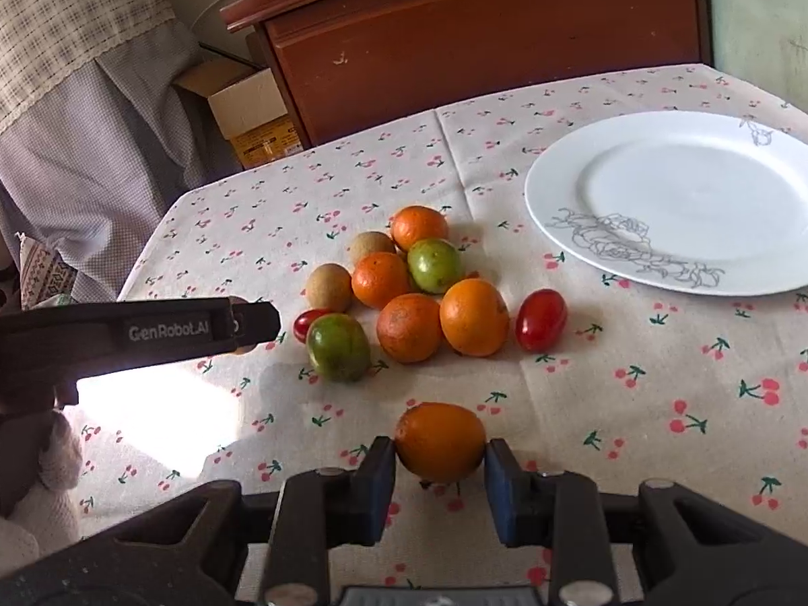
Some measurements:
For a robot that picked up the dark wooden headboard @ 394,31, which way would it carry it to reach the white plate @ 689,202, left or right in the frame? right
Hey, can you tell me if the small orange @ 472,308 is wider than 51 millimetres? No.
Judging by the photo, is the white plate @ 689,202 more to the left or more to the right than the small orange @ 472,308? right
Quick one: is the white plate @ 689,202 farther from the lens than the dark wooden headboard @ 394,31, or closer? closer
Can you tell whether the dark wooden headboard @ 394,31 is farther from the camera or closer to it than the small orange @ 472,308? farther
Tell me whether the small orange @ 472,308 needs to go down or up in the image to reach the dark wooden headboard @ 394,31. up
